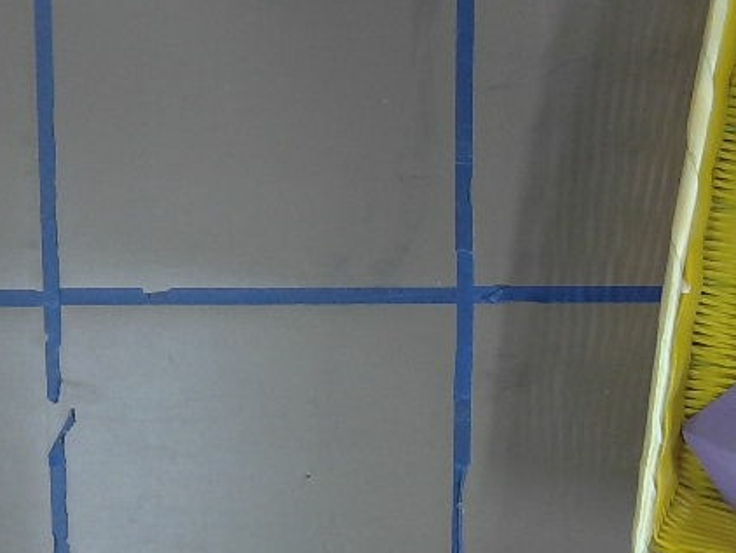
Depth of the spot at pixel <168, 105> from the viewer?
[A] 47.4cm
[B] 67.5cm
[A] 47.4cm
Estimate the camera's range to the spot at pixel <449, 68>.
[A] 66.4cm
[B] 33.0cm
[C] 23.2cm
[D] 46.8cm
[D] 46.8cm
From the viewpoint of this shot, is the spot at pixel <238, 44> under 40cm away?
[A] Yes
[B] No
[B] No
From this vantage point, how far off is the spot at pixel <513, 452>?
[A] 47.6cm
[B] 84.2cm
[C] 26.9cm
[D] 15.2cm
[A] 47.6cm
